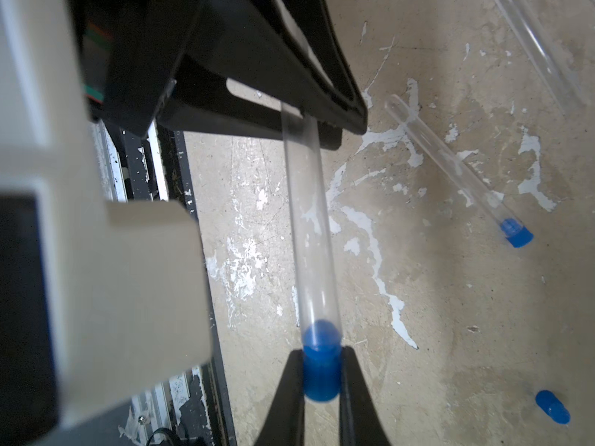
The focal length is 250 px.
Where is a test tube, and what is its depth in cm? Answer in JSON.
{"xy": [461, 175], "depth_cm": 21.9}
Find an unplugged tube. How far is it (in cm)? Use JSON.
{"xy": [558, 78], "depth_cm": 20.1}
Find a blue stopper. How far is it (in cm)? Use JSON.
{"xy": [550, 404], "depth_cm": 21.3}
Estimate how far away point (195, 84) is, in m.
0.085
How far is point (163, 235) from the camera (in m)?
0.042
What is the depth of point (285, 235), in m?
0.247
